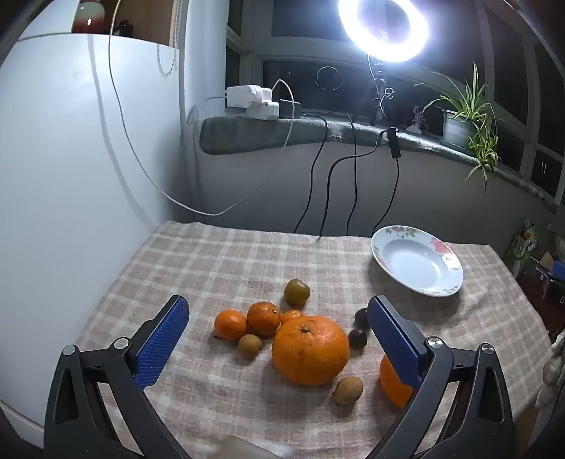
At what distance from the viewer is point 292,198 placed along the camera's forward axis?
0.516 m

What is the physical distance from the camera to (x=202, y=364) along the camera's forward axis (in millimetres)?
188

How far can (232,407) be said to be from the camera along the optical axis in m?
0.153

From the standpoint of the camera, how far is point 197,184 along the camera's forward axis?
1.714 feet

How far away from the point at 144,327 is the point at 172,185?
448 millimetres

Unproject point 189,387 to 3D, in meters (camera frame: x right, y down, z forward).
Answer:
(-0.089, 0.152, 0.164)

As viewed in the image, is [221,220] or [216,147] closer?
[216,147]

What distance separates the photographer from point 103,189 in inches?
9.45

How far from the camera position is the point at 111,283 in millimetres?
265

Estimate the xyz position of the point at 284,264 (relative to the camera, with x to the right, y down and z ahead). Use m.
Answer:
(0.009, 0.045, 0.330)

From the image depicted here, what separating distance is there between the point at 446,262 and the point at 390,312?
332mm

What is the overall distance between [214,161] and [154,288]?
1.086 feet

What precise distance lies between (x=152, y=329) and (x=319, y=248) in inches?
12.58

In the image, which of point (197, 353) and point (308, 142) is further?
point (308, 142)

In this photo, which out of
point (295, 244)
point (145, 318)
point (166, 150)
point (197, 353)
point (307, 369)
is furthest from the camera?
point (166, 150)

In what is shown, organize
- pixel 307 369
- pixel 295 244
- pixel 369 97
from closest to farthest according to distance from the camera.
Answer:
pixel 307 369 < pixel 295 244 < pixel 369 97

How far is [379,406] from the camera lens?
0.148 meters

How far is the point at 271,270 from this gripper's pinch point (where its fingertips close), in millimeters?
189

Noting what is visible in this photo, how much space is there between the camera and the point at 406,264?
321 mm

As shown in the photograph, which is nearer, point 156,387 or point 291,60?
point 156,387

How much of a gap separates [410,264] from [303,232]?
0.964 feet

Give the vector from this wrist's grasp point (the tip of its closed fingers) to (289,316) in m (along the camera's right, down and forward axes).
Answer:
(0.012, 0.056, 0.100)

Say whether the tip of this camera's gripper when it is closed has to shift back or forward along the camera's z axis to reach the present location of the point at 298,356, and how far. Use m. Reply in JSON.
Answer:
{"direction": "forward", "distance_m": 0.029}

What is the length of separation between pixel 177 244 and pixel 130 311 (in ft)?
0.517

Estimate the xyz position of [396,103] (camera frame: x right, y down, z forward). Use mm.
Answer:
(648, -719, 902)

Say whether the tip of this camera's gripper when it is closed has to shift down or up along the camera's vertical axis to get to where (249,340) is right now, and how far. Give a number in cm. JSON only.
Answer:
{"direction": "down", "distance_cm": 7.4}

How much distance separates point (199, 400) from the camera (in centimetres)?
15.4
